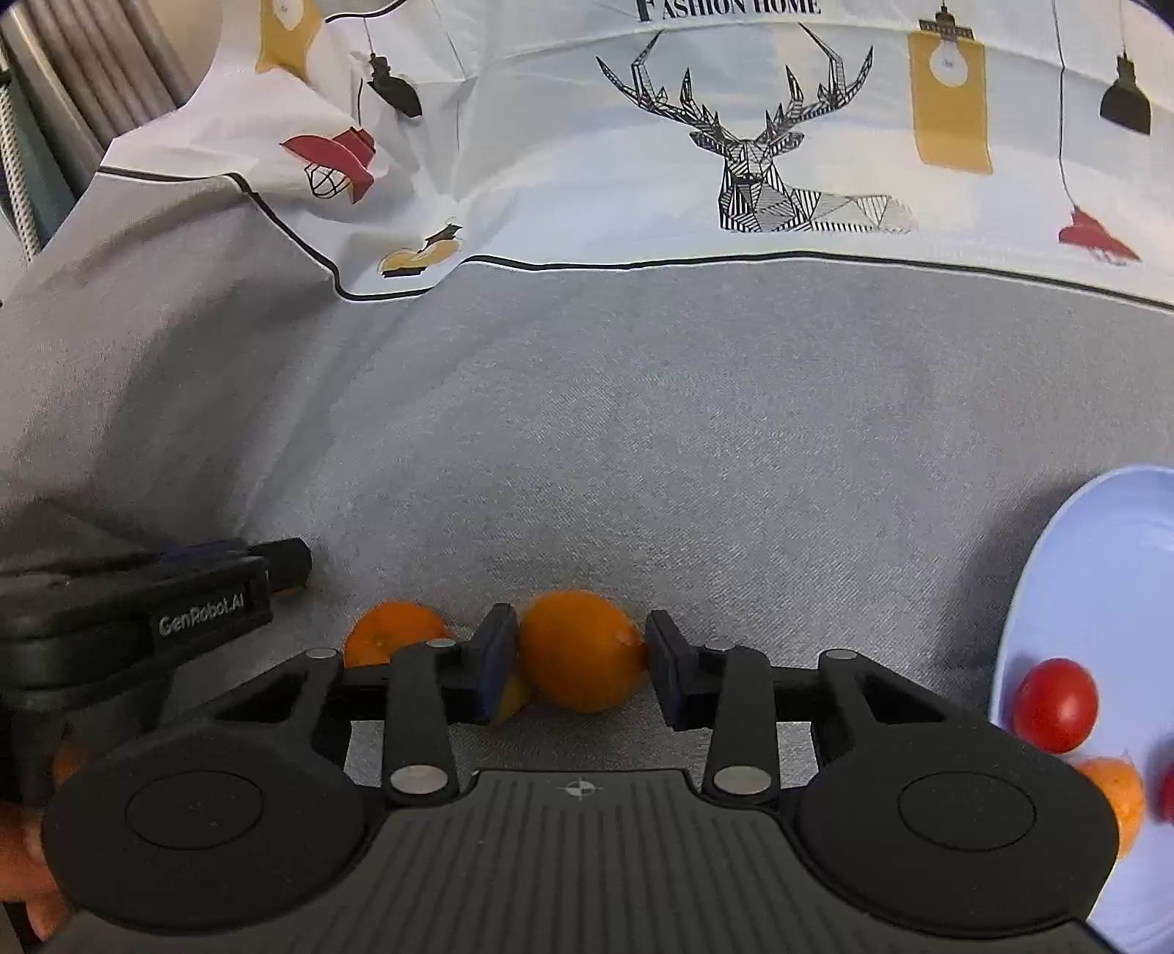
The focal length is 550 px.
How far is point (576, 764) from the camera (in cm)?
16.2
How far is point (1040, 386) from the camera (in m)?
0.184
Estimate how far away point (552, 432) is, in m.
0.234
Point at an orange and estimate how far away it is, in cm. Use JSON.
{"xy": [580, 650], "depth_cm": 13.1}
